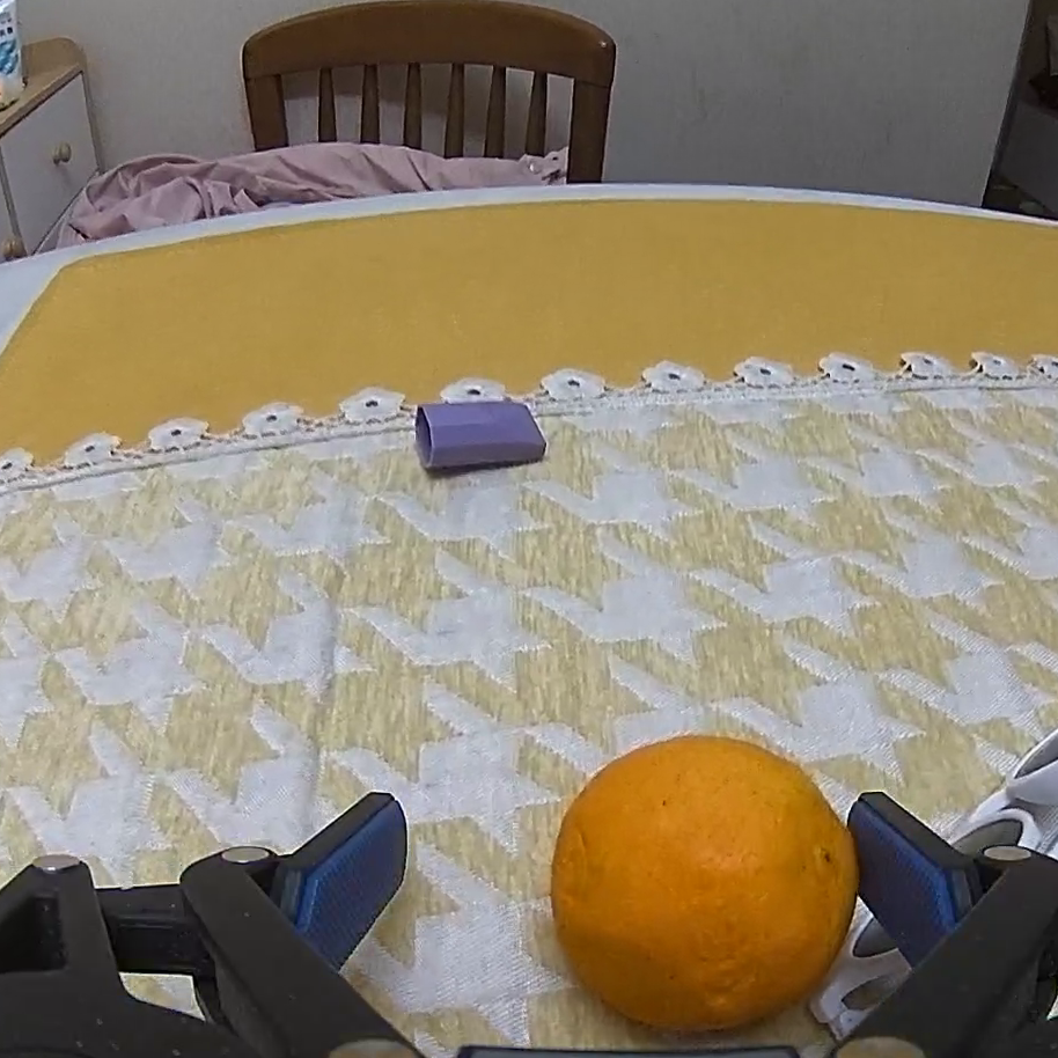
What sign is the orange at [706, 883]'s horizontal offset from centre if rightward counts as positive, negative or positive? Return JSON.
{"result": "positive"}

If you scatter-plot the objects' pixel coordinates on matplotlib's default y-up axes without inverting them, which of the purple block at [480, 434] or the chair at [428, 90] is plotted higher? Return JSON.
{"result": "the purple block"}

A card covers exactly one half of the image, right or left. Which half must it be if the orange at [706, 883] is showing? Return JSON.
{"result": "left"}

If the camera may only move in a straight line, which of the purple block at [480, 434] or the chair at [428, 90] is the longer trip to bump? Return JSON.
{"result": "the chair"}

